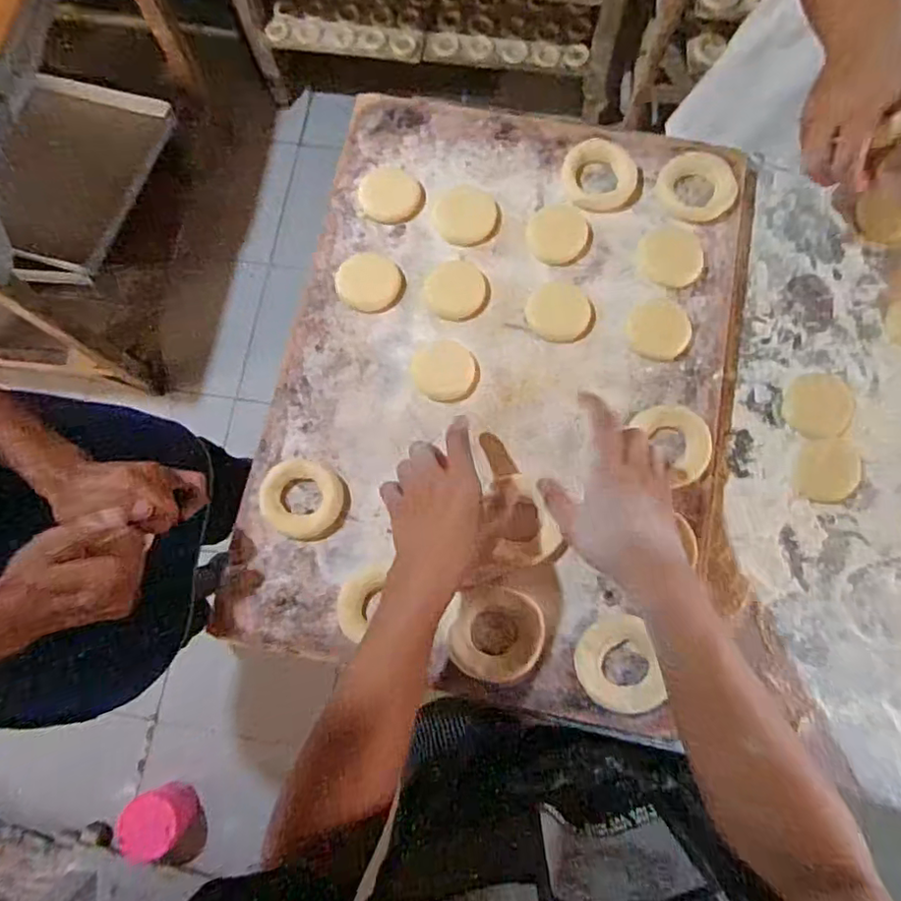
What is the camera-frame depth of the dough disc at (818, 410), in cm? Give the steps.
Opposite edges: (782, 406), (855, 406)
Physical size across the view ≈ 7.2 cm
Size in the image = 855 - 782 = 73 px
Focal length ≈ 600 px
Distance from the camera = focal length * physical size / size in the image = 600 * 7.2 / 73 = 59.2 cm
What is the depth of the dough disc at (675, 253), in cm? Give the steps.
Opposite edges: (637, 256), (704, 256)
Physical size across the view ≈ 6.8 cm
Size in the image = 704 - 637 = 67 px
Distance from the camera = focal length * physical size / size in the image = 600 * 6.8 / 67 = 60.9 cm
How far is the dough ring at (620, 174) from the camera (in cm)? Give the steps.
Opposite edges: (560, 175), (639, 175)
Physical size across the view ≈ 8.2 cm
Size in the image = 639 - 560 = 79 px
Distance from the camera = focal length * physical size / size in the image = 600 * 8.2 / 79 = 62.3 cm
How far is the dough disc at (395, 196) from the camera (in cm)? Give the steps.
Opposite edges: (356, 195), (425, 195)
Physical size across the view ≈ 7.2 cm
Size in the image = 425 - 356 = 69 px
Distance from the camera = focal length * physical size / size in the image = 600 * 7.2 / 69 = 62.6 cm
